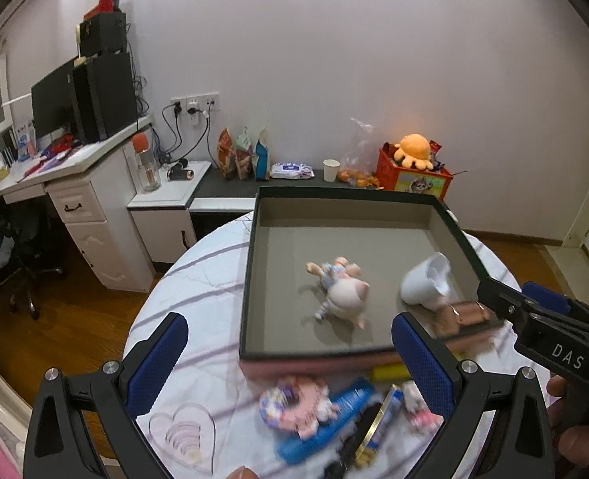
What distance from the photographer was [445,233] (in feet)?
1.050

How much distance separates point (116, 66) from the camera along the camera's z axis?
2.071 feet

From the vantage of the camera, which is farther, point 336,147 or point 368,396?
point 336,147

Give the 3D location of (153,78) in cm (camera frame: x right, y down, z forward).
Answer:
(-66.9, -78.1, 84.9)

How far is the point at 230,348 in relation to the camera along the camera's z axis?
0.218 meters

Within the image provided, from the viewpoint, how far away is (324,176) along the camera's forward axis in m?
1.115

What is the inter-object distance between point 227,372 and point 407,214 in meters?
0.333

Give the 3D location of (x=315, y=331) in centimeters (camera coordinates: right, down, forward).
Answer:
(2.2, 9.3, 23.6)

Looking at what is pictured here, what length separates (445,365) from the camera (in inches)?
2.56

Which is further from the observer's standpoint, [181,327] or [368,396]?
[368,396]

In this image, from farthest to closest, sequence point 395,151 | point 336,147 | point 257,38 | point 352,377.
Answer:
1. point 336,147
2. point 395,151
3. point 257,38
4. point 352,377

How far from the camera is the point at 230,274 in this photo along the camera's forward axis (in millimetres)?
288

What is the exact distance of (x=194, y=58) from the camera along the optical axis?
2.668 feet

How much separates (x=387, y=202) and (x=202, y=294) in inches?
11.34

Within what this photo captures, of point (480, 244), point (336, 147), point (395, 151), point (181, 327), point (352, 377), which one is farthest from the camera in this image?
point (336, 147)

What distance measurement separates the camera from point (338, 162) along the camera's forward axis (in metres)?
1.085

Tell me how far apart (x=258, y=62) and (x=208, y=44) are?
0.250 metres

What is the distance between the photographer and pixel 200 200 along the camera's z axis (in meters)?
0.955

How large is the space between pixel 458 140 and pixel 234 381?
1429 mm

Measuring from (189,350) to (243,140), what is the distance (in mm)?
978

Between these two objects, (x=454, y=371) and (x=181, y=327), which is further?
(x=181, y=327)

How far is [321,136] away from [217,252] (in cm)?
94.6

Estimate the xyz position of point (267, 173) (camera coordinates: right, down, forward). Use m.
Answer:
(-0.120, -0.297, 1.079)
